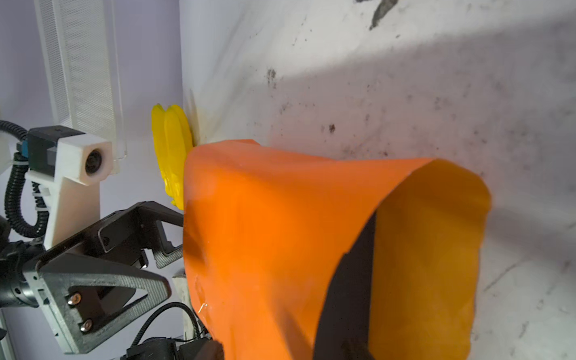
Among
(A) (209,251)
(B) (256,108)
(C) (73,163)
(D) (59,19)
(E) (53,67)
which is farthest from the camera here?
(E) (53,67)

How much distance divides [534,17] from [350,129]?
9.1 centimetres

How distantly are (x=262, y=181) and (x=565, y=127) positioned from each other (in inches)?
4.28

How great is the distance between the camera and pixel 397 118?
0.482ft

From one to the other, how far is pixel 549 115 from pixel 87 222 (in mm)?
299

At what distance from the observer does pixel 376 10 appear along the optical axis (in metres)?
0.155

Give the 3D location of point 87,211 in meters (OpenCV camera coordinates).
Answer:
(-0.171, 0.025, 0.225)

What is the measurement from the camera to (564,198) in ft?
0.309

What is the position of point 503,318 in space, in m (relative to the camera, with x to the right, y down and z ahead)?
(0.087, 0.053, 0.110)

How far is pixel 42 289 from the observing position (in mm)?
168

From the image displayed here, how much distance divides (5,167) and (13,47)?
196mm

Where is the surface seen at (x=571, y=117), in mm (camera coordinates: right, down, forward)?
(92, -18, 92)

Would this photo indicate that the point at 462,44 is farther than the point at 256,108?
No

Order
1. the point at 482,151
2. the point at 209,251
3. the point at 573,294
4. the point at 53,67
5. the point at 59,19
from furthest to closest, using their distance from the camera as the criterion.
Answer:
1. the point at 53,67
2. the point at 59,19
3. the point at 209,251
4. the point at 482,151
5. the point at 573,294

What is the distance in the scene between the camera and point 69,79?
406mm

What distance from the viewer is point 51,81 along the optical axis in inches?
19.57

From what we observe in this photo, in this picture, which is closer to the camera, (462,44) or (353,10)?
(462,44)

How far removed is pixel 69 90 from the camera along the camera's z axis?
16.09 inches

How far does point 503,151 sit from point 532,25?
1.60 inches

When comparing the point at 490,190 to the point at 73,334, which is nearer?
the point at 490,190

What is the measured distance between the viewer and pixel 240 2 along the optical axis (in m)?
0.304

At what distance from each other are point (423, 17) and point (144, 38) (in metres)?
0.598

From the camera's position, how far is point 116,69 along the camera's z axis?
0.516 metres
